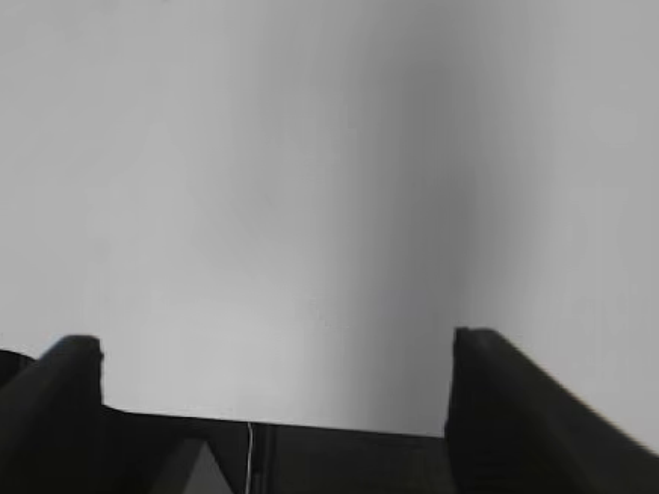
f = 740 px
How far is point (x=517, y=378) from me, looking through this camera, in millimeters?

around 102 mm

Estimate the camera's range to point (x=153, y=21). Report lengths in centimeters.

around 31.9 cm

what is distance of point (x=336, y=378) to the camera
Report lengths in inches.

around 13.1 in

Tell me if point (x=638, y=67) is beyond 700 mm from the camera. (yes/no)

no

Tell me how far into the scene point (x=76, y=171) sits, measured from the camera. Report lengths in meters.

around 0.323 m

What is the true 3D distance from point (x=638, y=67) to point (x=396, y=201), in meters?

around 0.117 m

